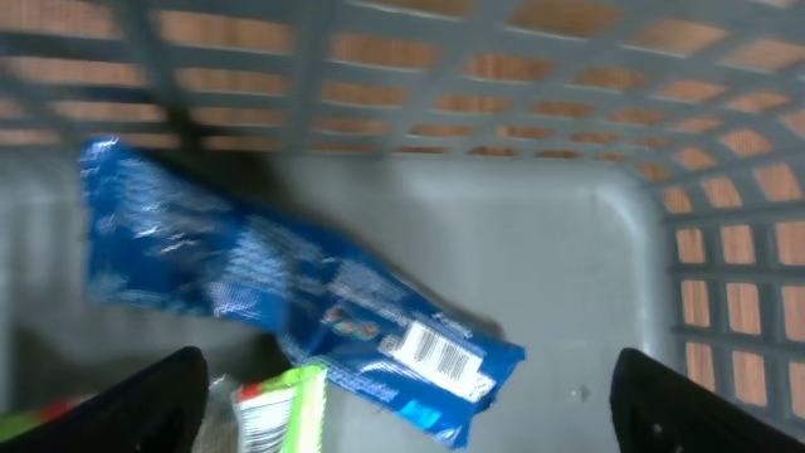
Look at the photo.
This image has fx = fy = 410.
Prompt: If the camera rolled a half turn around its lens axis, which side of the image would the blue packet at <203, 253> be on, left or right?
[A] left [B] right
Response: B

Prompt: Suppose a hand presses on the camera-view left side of the pale green packet at <278, 404> and shoves it sideways; will the pale green packet at <278, 404> go away from the gripper or toward the gripper?
[A] away from the gripper [B] toward the gripper
Response: B

Prompt: From the camera's view, to sweep the pale green packet at <278, 404> away from the gripper, do you sweep to the right?
[A] no [B] yes
Response: A

